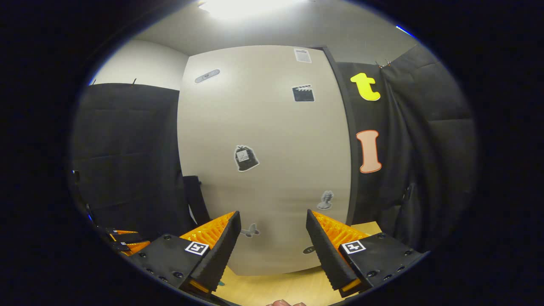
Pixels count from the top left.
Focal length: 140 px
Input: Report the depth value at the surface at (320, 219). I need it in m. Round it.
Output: 0.12 m
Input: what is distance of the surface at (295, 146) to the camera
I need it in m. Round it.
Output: 0.26 m
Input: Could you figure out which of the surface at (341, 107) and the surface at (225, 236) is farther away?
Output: the surface at (341, 107)
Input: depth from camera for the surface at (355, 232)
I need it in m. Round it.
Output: 0.09 m
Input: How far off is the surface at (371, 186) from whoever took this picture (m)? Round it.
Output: 0.72 m
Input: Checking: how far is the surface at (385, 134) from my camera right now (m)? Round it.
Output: 0.68 m
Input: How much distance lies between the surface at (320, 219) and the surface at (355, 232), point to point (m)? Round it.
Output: 0.04 m
